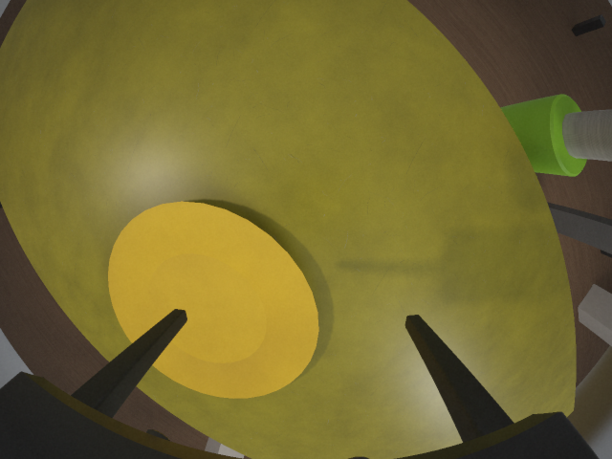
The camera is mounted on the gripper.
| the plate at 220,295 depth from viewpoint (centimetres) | 21 |
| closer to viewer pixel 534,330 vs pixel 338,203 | pixel 338,203 |
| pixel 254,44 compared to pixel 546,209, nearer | pixel 254,44 |
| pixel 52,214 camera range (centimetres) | 20 |
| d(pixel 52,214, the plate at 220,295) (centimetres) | 25 |
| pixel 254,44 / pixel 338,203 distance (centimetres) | 15 |
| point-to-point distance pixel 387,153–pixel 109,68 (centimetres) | 28 |
